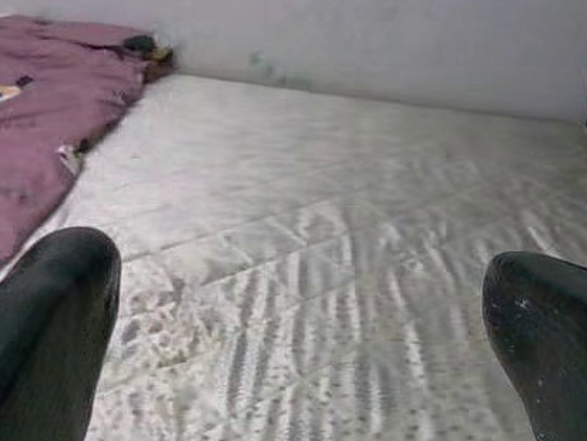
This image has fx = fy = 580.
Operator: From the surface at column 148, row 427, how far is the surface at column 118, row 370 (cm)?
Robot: From the surface at column 148, row 427 to the surface at column 118, row 370 it is 8.1 cm.
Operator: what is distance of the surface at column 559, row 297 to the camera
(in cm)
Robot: Measured from the camera, the surface at column 559, row 297 is 8.4 cm away.
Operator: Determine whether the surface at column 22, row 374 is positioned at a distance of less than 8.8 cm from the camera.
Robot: Yes
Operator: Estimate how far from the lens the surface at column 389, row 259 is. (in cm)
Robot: The surface at column 389, row 259 is at a depth of 83.4 cm.
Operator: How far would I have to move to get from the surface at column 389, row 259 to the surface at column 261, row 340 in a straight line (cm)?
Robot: In the real scene, the surface at column 389, row 259 and the surface at column 261, row 340 are separated by 26.3 cm, point to point.
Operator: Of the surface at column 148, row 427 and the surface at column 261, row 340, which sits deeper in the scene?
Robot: As for the surface at column 148, row 427 and the surface at column 261, row 340, the farther away is the surface at column 261, row 340.
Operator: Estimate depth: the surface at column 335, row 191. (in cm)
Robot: From where the picture was taken, the surface at column 335, row 191 is about 99.2 cm away.
